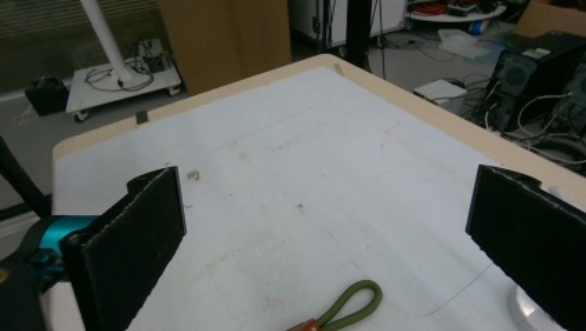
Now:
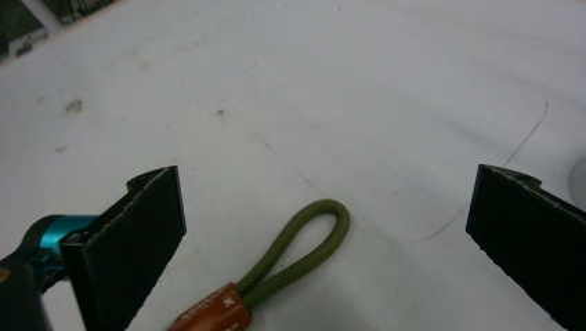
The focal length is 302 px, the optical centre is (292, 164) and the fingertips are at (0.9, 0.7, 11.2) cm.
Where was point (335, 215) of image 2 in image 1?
[373, 291]
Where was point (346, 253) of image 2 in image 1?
[378, 315]
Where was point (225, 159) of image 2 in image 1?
[304, 240]
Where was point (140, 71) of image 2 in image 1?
[240, 159]
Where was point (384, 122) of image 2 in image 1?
[406, 237]
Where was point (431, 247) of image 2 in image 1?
[429, 321]
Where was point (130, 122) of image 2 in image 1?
[236, 197]
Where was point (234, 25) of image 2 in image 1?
[308, 139]
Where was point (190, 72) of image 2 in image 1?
[277, 169]
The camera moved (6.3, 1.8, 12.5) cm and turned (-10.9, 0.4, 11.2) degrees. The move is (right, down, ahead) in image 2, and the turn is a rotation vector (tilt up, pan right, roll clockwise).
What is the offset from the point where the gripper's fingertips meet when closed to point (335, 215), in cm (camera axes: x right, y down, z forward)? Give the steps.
Match in image 1: (373, 291)
Lens distortion: small
Without the rotation = (373, 291) rotated by (10.9, -0.4, -11.2) degrees = (383, 211)
Disparity in x = 383 - 335 = 48 px
Pixels from centre = 383 - 292 = 91 px
Depth = (focal length * move right - pixels from centre * move ahead) / disparity = (302 * 6.3 - 91 * 12.5) / 48 = (1902.6 - 1137.5) / 48 = 765.1 / 48 = 15.9 cm
Right of the camera = (x - centre x) * depth / focal length = (335 - 292) * 15.9 / 302 = 2.3 cm
Down from the camera = (y - centre y) * depth / focal length = (215 - 164) * 15.9 / 302 = 2.7 cm
From the fingertips = (right, down, depth) - fingertips = (2.3, 2.7, 15.9) - (0.9, 0.7, 11.2) = (1.4, 2.0, 4.7) cm
Between the fingers? no
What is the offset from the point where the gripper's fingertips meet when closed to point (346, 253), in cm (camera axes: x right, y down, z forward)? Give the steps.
Match in image 1: (378, 315)
Lens distortion: small
Without the rotation = (378, 315) rotated by (10.9, -0.4, -11.2) degrees = (391, 231)
Disparity in x = 391 - 346 = 45 px
Pixels from centre = 391 - 292 = 99 px
Depth = (focal length * move right - pixels from centre * move ahead) / disparity = (302 * 6.3 - 99 * 12.5) / 45 = (1902.6 - 1237.5) / 45 = 665.1 / 45 = 14.8 cm
Right of the camera = (x - centre x) * depth / focal length = (346 - 292) * 14.8 / 302 = 2.6 cm
Down from the camera = (y - centre y) * depth / focal length = (253 - 164) * 14.8 / 302 = 4.4 cm
From the fingertips = (right, down, depth) - fingertips = (2.6, 4.4, 14.8) - (0.9, 0.7, 11.2) = (1.7, 3.7, 3.6) cm
Between the fingers? no
